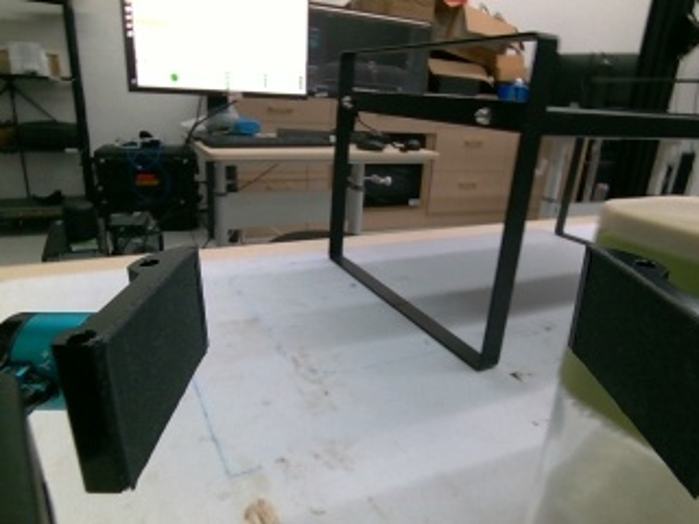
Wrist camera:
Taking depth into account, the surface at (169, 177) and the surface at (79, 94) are 2.3 ft apart.
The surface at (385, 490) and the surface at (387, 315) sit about 0.5 ft from each other.
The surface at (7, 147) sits 8.5 ft from the camera.
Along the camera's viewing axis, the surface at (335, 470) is 0.7 ft out.
